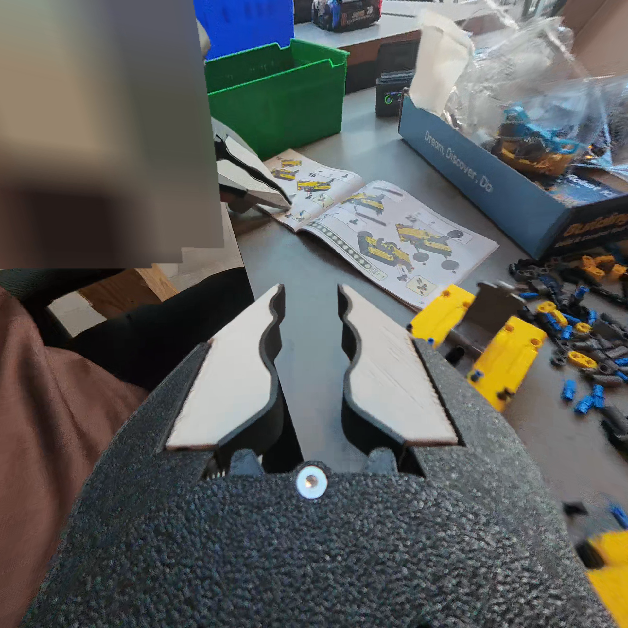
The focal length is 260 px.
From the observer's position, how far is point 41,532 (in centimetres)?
16.4

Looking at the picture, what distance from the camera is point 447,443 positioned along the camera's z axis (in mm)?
63

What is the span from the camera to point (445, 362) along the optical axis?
0.283 ft

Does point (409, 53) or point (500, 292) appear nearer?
point (500, 292)

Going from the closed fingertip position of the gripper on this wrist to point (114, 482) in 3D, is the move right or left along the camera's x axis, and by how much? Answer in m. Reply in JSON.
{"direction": "left", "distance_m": 0.041}

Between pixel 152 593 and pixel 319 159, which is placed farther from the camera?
pixel 319 159

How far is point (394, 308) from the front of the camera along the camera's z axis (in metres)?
0.242

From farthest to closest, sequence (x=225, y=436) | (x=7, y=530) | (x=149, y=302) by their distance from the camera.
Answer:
1. (x=149, y=302)
2. (x=7, y=530)
3. (x=225, y=436)

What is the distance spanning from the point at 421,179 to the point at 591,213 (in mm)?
195

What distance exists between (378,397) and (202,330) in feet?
1.228

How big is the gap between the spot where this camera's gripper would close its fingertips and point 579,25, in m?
0.587

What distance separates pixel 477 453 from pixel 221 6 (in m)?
0.820

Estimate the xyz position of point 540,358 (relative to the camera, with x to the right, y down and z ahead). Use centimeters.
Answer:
(17.1, 3.4, 19.9)

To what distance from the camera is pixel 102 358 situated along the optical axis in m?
0.362

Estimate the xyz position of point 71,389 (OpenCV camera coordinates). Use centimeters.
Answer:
(-21.8, 6.8, 23.7)

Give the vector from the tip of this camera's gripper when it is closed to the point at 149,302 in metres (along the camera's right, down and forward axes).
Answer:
(-0.564, -0.025, 0.750)

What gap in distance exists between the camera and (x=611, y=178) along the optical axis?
0.994ft

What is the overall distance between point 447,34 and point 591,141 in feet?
0.598

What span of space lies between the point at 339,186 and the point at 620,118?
0.321 metres

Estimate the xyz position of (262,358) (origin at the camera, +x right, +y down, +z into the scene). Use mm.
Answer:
(-17, 15, 87)

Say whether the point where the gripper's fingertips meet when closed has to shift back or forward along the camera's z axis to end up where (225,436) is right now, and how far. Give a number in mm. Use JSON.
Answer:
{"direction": "back", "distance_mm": 89}

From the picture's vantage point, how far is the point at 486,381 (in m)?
0.163

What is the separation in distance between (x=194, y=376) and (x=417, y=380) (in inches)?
2.66

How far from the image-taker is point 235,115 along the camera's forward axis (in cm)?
38.3

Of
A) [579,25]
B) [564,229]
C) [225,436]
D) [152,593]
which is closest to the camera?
[152,593]

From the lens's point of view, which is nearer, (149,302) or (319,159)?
(319,159)

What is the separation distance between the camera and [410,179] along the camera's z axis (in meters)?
0.362
